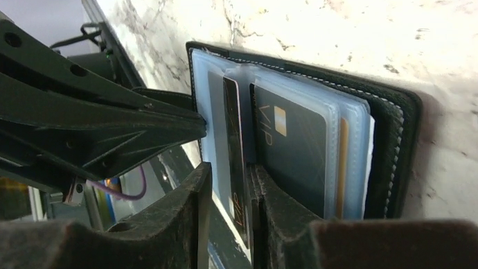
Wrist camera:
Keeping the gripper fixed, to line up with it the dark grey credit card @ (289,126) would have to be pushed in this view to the left.
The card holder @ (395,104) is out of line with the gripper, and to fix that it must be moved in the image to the left.
